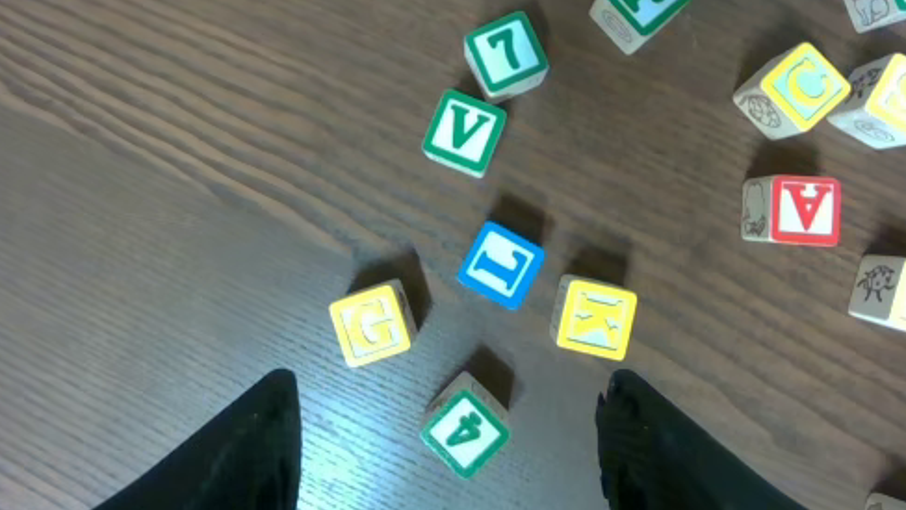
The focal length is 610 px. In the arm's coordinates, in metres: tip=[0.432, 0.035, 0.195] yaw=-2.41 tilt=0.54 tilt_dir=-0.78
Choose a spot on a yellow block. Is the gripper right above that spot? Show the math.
Yellow block: at (372, 327)
Where the gripper would land: (454, 293)
Error right in the image ≈ -0.035 m
Error up in the image ≈ -0.013 m
Image right, in the arm's axes = (cos(yaw), sin(yaw)) = (cos(-2.41), sin(-2.41)) = (-0.744, -0.668)
Image up, in the arm's axes = (-sin(yaw), cos(yaw)) = (0.668, -0.744)
Move = error right · image right + error up · image up = -0.035 · (-0.744, -0.668) + (-0.013) · (0.668, -0.744) = (0.017, 0.033) m
New position = tip + move = (0.432, 0.035) + (0.017, 0.033) = (0.449, 0.068) m
Distance to move = √(0.017² + 0.033²) = 0.037 m
Lined up (within 0.02 m)? 0.037 ≥ 0.02, so no
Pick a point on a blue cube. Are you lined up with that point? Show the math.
Blue cube: at (504, 262)
Where the gripper would land: (454, 293)
Error right in the image ≈ 0.022 m
Error up in the image ≈ 0.017 m
Image right, in the arm's axes = (cos(yaw), sin(yaw)) = (cos(-2.41), sin(-2.41)) = (-0.744, -0.668)
Image up, in the arm's axes = (-sin(yaw), cos(yaw)) = (0.668, -0.744)
Move = error right · image right + error up · image up = 0.022 · (-0.744, -0.668) + 0.017 · (0.668, -0.744) = (-0.005, -0.027) m
New position = tip + move = (0.432, 0.035) + (-0.005, -0.027) = (0.427, 0.008) m
Distance to move = √((-0.005)² + (-0.027)²) = 0.027 m
Lined up (within 0.02 m)? 0.027 ≥ 0.02, so no
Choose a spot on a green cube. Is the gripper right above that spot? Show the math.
Green cube: at (466, 127)
Where the gripper would land: (454, 293)
Error right in the image ≈ 0.005 m
Error up in the image ≈ 0.076 m
Image right, in the arm's axes = (cos(yaw), sin(yaw)) = (cos(-2.41), sin(-2.41)) = (-0.744, -0.668)
Image up, in the arm's axes = (-sin(yaw), cos(yaw)) = (0.668, -0.744)
Move = error right · image right + error up · image up = 0.005 · (-0.744, -0.668) + 0.076 · (0.668, -0.744) = (0.047, -0.060) m
New position = tip + move = (0.432, 0.035) + (0.047, -0.060) = (0.479, -0.025) m
Distance to move = √(0.047² + (-0.060)²) = 0.076 m
Lined up (within 0.02 m)? 0.076 ≥ 0.02, so no
